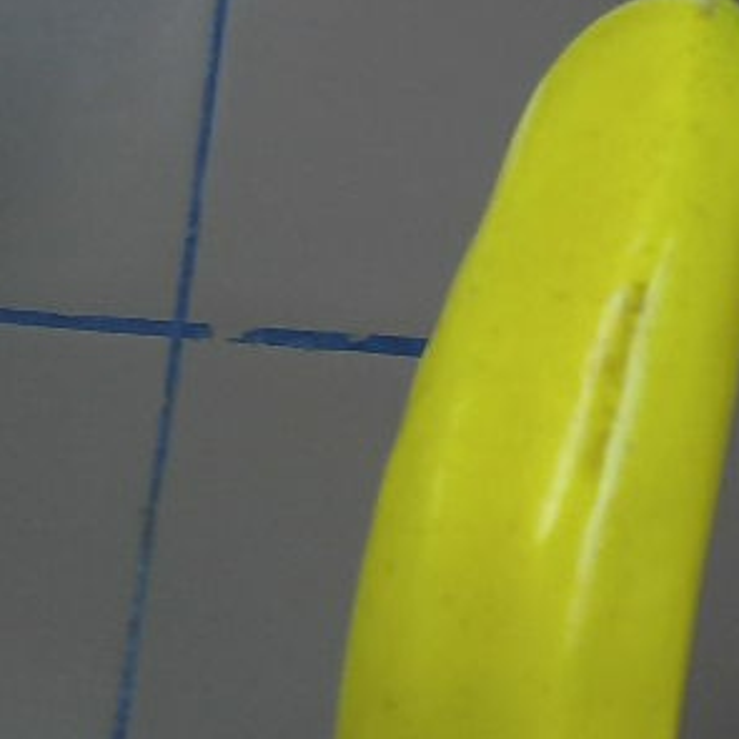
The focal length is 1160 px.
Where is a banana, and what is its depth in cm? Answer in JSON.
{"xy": [539, 532], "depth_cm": 12.8}
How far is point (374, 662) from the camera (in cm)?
13.5
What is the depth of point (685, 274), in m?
0.14
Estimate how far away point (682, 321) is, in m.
0.14
